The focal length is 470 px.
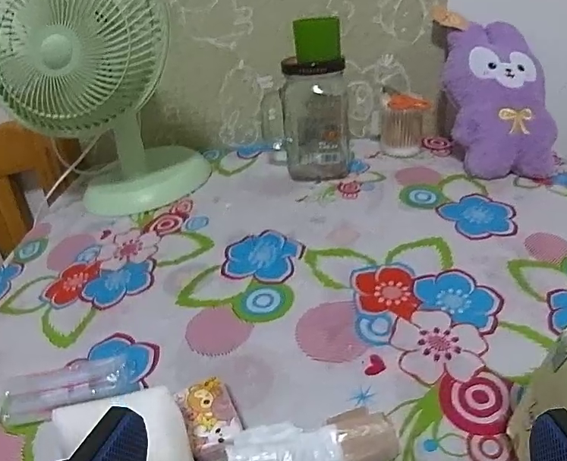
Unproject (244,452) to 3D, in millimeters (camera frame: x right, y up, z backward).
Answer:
(-23, -113, -222)

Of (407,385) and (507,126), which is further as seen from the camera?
(507,126)

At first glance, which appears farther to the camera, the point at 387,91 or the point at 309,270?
the point at 387,91

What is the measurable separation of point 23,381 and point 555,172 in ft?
1.987

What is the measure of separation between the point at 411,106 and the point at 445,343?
0.321m

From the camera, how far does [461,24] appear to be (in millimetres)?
541

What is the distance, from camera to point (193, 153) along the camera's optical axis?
0.617 meters

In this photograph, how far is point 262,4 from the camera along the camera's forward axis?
1.887 feet

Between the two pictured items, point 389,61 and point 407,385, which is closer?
point 407,385

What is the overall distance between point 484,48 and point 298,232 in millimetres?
335

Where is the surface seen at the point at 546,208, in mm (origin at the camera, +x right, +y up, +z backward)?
(279, 29, -443)

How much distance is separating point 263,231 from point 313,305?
124 millimetres

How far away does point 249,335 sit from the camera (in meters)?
0.334

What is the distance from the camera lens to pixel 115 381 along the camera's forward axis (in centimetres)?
29.1

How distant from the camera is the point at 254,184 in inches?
21.96

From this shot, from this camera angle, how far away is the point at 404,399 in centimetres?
26.7

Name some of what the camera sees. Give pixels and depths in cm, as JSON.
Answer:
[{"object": "white tissue roll", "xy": [168, 458], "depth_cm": 20.3}, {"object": "purple plush", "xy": [501, 94], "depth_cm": 49.2}, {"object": "brown core", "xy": [311, 451], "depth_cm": 22.2}, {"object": "small cartoon tissue pack", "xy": [212, 413], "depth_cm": 24.9}]

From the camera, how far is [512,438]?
21.1cm
